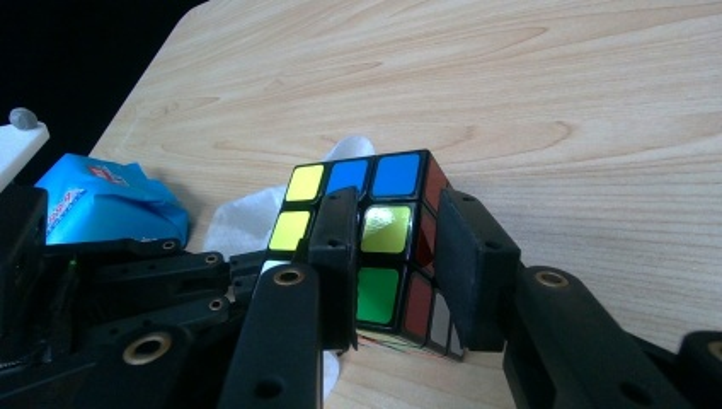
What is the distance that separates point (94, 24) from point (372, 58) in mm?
495

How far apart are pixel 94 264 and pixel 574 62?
0.228 metres

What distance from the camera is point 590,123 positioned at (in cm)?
15.1

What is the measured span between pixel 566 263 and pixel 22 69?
0.645 m

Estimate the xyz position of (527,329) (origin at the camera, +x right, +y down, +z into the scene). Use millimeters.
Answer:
(30, 22, 67)

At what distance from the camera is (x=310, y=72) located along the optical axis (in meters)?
0.282

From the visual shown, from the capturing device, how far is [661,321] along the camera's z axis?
0.110 m

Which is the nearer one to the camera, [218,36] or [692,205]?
[692,205]

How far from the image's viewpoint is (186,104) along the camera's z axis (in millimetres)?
375

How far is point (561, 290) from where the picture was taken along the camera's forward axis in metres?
0.068

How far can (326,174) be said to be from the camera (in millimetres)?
120

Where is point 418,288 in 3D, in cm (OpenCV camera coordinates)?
(1.5, 2.1, 9.4)

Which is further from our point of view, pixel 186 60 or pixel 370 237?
pixel 186 60

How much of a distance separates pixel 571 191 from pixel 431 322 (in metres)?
0.085

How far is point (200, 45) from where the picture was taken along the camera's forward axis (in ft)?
1.459

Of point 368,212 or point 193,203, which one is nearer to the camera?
point 368,212

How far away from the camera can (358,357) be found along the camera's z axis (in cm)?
15.5

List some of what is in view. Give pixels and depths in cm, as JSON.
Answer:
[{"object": "cube", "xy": [375, 234], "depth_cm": 9.7}]
